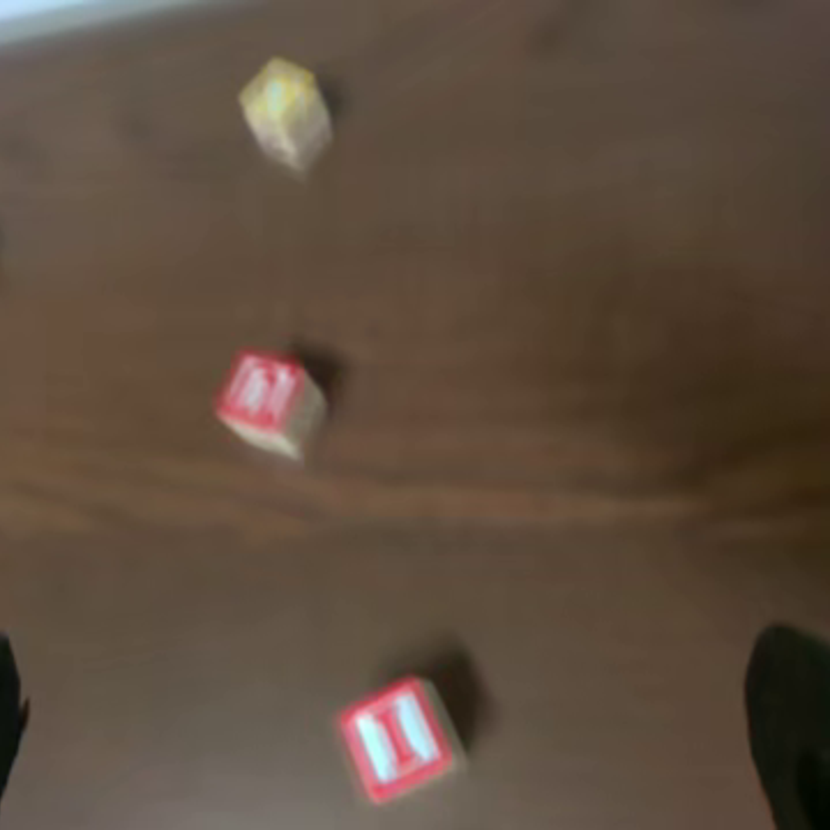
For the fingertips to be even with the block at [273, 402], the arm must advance 209 mm.
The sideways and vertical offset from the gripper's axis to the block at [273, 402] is 41 mm to the left and 53 mm down.
